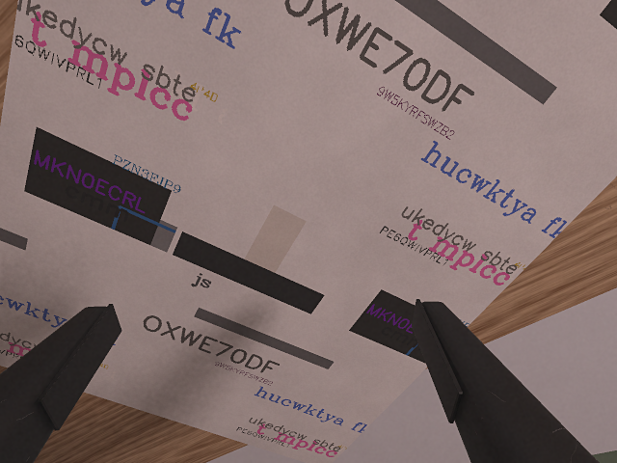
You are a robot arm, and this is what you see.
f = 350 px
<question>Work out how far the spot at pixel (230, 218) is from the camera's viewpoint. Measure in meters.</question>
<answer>Close to 0.141 m.</answer>
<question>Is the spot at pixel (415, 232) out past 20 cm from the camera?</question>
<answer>No</answer>
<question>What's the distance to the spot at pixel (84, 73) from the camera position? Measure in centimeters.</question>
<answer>It's roughly 11.7 cm from the lens.</answer>
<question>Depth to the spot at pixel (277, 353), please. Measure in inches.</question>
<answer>The depth is 6.9 in.</answer>
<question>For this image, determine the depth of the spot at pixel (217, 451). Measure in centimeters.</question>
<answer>Close to 21.4 cm.</answer>
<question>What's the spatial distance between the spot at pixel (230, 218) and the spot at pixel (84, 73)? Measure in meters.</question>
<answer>Around 0.069 m.</answer>
